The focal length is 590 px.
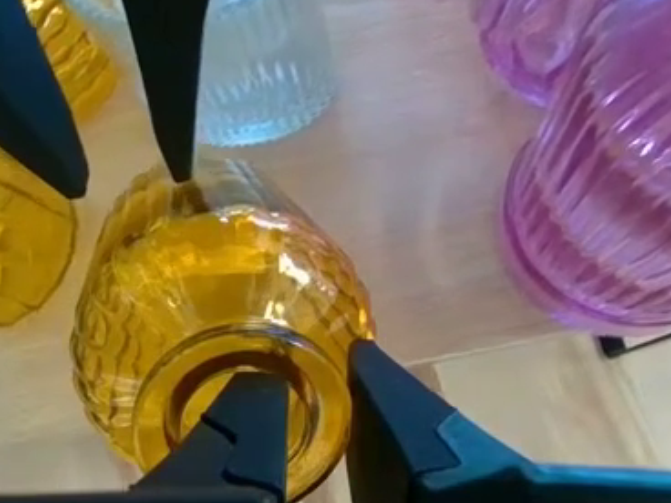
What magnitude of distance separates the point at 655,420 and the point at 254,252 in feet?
0.91

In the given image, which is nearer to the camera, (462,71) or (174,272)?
(174,272)

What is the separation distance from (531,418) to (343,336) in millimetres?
237

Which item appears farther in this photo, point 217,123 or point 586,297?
point 217,123

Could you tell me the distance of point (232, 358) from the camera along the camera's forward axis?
9.6cm

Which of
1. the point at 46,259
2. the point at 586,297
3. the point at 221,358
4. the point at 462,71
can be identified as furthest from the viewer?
the point at 462,71

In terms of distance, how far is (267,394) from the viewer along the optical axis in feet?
0.27

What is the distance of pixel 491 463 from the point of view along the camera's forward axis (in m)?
0.07

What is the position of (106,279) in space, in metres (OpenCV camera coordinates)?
(-0.044, 0.005, 0.110)

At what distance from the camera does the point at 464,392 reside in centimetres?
32.1

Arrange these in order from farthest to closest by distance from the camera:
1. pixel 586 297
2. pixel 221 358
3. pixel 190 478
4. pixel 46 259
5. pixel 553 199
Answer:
pixel 46 259 > pixel 586 297 > pixel 553 199 > pixel 221 358 > pixel 190 478

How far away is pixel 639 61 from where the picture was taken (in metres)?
0.11

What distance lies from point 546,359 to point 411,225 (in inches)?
6.43

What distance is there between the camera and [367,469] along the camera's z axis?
82 mm

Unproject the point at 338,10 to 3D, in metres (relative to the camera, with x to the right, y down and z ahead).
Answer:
(0.000, -0.089, 0.223)

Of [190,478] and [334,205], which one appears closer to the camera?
[190,478]

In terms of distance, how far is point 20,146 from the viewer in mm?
116

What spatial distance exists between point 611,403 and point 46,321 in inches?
10.63

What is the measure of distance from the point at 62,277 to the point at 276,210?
0.12 metres

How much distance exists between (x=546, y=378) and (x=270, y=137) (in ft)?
0.66

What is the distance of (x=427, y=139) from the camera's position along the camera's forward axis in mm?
206

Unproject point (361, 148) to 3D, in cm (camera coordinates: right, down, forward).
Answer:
(0.8, -3.5, 20.7)

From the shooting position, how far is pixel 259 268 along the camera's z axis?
0.11m
